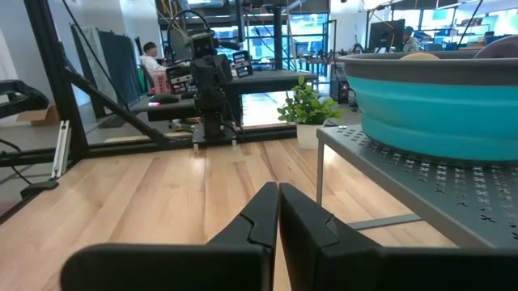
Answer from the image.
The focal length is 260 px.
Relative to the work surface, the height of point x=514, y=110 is 21 cm.
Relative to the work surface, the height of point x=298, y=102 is 12 cm.
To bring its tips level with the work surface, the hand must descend 20 cm.
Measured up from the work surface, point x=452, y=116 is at 21 cm.
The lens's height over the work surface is 26 cm.
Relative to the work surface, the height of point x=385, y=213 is 0 cm.
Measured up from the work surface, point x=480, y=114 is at 21 cm.
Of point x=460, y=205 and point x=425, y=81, point x=460, y=205 is lower.
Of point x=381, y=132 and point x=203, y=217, point x=381, y=132 is higher.
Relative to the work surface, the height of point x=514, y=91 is 23 cm.
